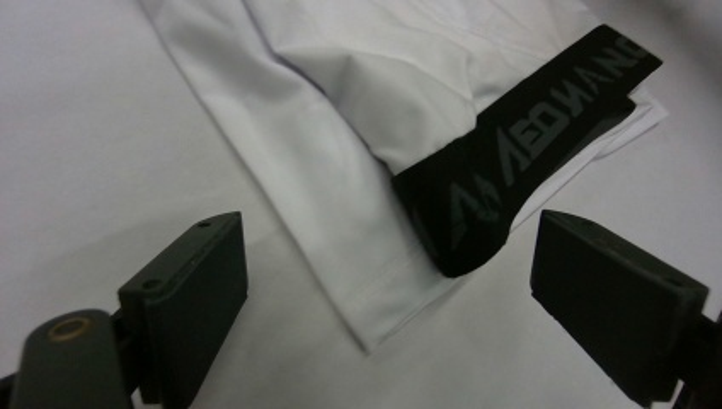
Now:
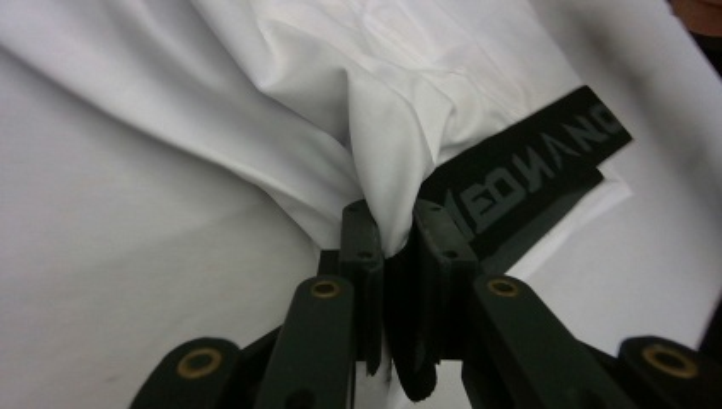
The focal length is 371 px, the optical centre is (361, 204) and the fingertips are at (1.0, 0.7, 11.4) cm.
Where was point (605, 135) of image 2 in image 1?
[635, 60]
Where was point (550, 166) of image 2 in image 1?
[588, 92]
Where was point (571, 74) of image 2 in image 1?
[589, 15]
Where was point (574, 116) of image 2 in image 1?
[601, 49]
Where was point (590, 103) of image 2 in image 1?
[613, 36]
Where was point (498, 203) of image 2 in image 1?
[544, 133]
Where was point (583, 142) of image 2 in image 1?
[613, 69]
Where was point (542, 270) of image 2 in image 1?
[587, 181]
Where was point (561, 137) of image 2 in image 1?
[592, 68]
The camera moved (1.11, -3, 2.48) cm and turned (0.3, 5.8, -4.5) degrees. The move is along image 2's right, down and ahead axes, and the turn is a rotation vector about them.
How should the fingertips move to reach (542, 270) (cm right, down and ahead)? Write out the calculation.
In image 1: (587, 181)
Lens distortion: small
Corrected for the turn = (587, 181) rotated by (-0.3, -5.8, 4.5) degrees = (539, 200)
Disparity in y = 200 - 270 = -70 px
Pixels from centre = 200 - 204 = -4 px
Depth = (focal length · move down - pixels from centre · move ahead) / disparity = (371 · (-3) - (-4) · 2.48) / (-70) = (-1113 - (-9.92)) / (-70) = -1103.08 / (-70) = 15.8 cm
Right of the camera = (x - centre x) · depth / focal length = (542 - 361) · 15.8 / 371 = 7.7 cm
Down from the camera = (y - centre y) · depth / focal length = (270 - 204) · 15.8 / 371 = 2.8 cm
From the fingertips = (right, down, depth) - fingertips = (7.7, 2.8, 15.8) - (1.0, 0.7, 11.4) = (6.7, 2.1, 4.4) cm
Would closing now pinch that exact spot? no
